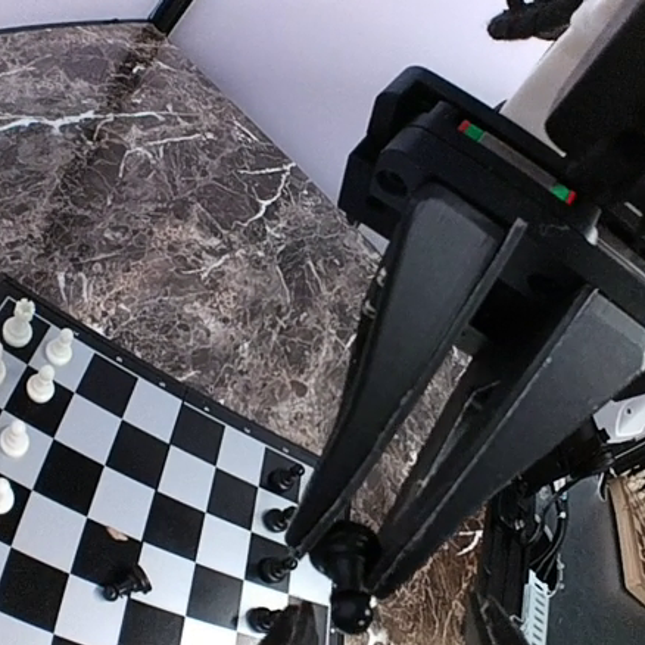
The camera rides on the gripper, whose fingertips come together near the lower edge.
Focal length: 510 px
<question>What's the distance from the claw tips to the black pawn near (134, 582) (cm)?</question>
<answer>About 17.5 cm.</answer>
